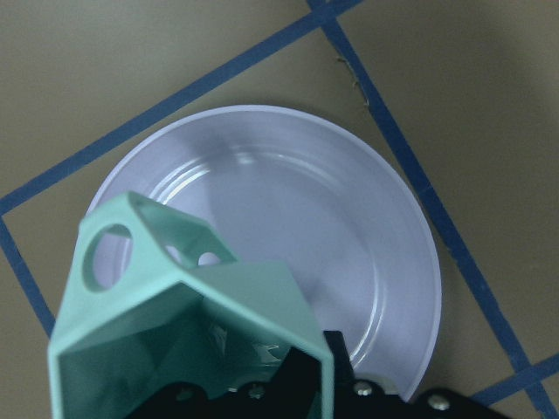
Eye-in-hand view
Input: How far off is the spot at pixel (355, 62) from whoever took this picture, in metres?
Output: 0.233 metres
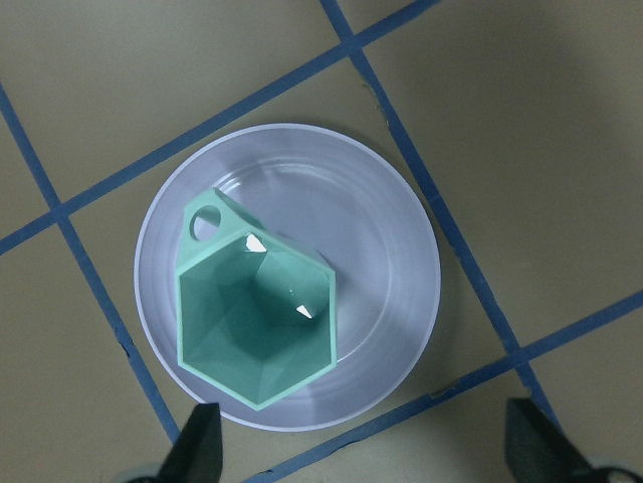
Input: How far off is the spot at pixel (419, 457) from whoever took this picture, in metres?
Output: 0.322 metres
